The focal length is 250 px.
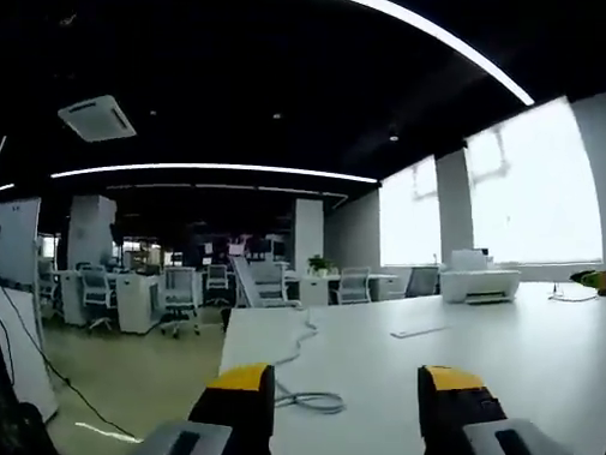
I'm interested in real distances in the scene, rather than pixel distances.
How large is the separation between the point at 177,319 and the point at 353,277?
2797 mm

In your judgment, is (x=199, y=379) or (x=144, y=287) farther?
(x=144, y=287)

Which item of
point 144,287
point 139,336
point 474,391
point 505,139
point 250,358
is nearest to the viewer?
point 474,391

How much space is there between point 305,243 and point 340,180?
5.438ft

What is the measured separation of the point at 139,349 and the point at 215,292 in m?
2.98

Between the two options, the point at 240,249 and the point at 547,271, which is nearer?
the point at 547,271

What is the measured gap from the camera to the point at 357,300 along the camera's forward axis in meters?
3.41

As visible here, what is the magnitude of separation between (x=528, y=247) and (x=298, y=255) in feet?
15.34

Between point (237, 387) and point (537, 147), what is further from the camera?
point (537, 147)

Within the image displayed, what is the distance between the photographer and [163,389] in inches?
55.52

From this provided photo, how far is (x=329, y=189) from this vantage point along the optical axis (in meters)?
5.74

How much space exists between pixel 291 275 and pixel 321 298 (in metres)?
0.65

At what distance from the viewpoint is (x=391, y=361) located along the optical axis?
438 mm

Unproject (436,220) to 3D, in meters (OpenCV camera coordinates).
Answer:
(2.078, -0.147, 3.581)

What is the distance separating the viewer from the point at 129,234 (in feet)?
14.39

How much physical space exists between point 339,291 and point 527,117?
344.1cm

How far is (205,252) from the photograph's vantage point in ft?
17.02

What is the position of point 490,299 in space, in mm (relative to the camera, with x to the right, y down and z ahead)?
(900, 337, 941)

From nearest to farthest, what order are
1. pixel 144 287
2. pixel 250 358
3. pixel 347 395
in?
pixel 347 395 < pixel 250 358 < pixel 144 287

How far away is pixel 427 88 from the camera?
2.22m

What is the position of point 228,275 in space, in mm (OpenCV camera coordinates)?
(-1636, 1002, 5259)

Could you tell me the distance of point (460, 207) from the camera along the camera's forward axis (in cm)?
298.9

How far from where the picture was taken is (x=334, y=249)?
6777mm
